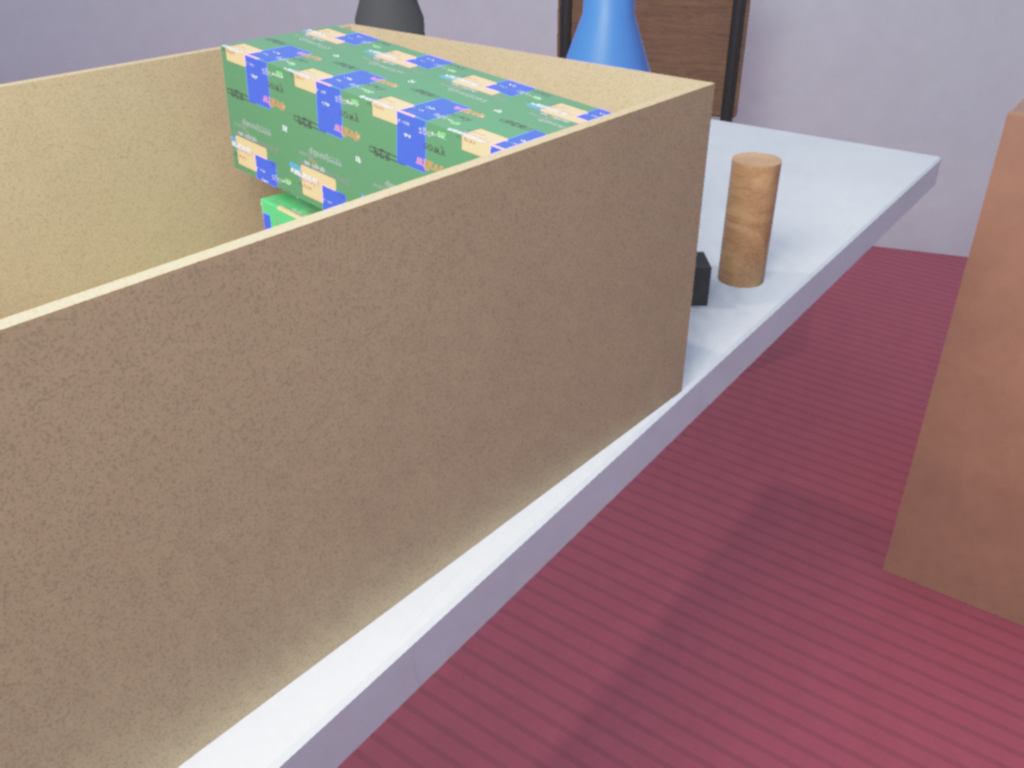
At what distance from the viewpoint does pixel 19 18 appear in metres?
3.371

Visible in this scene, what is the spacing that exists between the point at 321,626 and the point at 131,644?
0.080 metres

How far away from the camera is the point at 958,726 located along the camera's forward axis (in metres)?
1.246

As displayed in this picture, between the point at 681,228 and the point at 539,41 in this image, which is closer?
the point at 681,228

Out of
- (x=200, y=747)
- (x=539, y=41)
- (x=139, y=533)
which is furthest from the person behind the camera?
(x=539, y=41)

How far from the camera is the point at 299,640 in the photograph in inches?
13.01

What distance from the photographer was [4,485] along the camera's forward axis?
22.5 cm

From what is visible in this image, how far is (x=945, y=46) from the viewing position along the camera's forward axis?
241.5 centimetres

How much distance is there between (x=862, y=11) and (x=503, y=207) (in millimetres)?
2493

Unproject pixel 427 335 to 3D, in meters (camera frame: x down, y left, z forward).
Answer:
(-0.018, 0.031, 0.328)

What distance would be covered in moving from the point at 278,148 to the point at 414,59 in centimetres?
8.5

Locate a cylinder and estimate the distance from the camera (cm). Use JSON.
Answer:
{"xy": [749, 218], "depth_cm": 60.5}

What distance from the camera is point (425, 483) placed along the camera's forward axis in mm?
357

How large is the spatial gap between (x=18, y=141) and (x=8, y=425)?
28.0 cm

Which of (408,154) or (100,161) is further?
(100,161)

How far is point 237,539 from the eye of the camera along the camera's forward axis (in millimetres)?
290

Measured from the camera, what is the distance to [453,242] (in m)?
0.322

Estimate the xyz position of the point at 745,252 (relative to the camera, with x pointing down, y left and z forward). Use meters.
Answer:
(-0.090, -0.160, 0.617)
